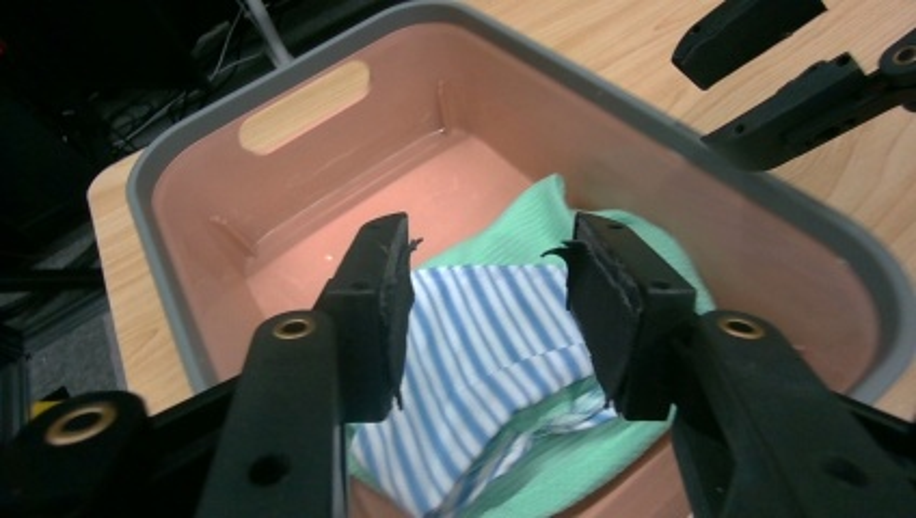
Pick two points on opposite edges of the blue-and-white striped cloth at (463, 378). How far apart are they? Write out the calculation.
Real span ≈ 9.7 cm
Endpoints: (427, 270), (497, 476)
Span in the image = √((497 − 427)² + (476 − 270)²) = 218 px
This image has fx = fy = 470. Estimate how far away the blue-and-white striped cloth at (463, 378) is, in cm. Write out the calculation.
Depth = focal length × real span ÷ span in the image = 470 × 9.7 ÷ 218 = 20.9 cm
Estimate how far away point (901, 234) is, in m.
0.233
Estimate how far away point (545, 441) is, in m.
0.192
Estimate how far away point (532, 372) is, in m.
0.190
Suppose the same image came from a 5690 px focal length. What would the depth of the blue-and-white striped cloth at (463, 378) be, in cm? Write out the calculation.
Depth = focal length × real span ÷ span in the image = 5690 × 9.7 ÷ 218 = 253.2 cm
